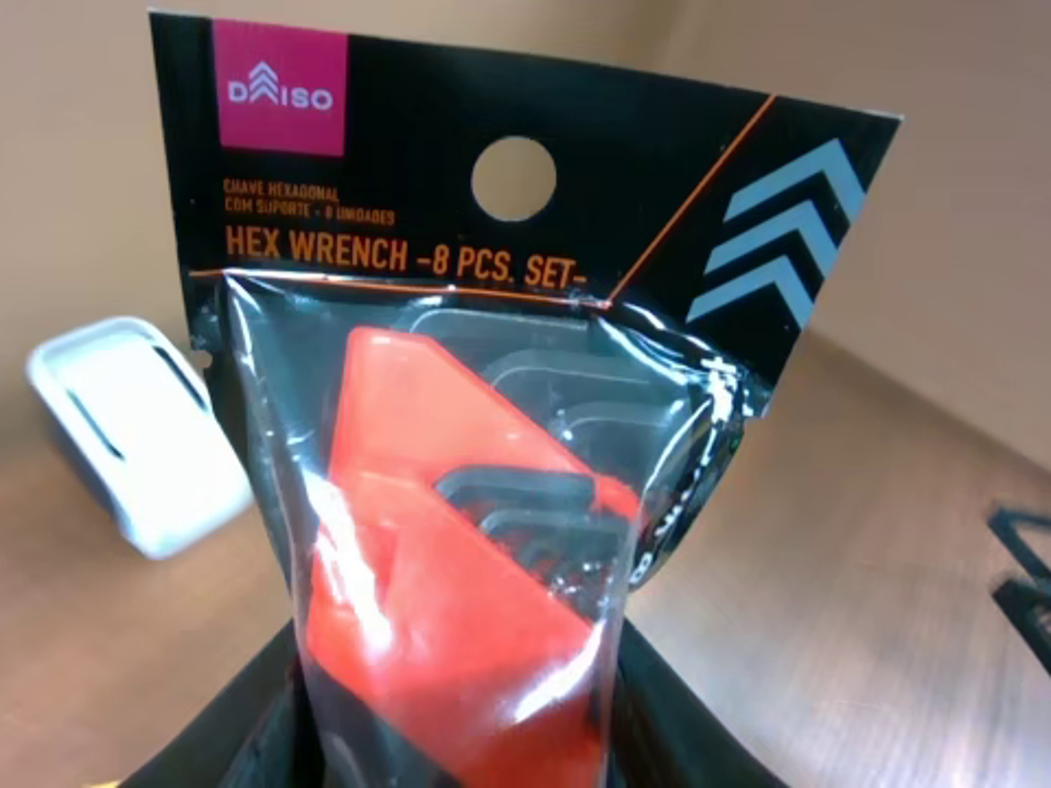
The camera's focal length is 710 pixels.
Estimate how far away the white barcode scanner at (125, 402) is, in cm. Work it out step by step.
Real size ≈ 16.0 cm
Opposite edges: (83, 330), (204, 535)
Size in pixels = sqrt((204 - 83)^2 + (535 - 330)^2) = 238 px
Depth = focal length * real size / size in pixels = 710 * 16.0 / 238 = 47.7 cm
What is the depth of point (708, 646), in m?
0.523
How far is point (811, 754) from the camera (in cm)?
48.0
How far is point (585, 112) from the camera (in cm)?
9.3
